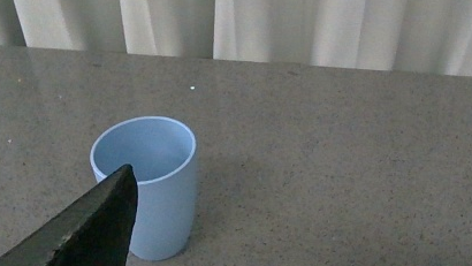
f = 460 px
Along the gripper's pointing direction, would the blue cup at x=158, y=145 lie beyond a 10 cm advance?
yes
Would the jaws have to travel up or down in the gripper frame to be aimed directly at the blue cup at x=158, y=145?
down
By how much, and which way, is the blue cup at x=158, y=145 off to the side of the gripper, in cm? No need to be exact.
left: 12 cm
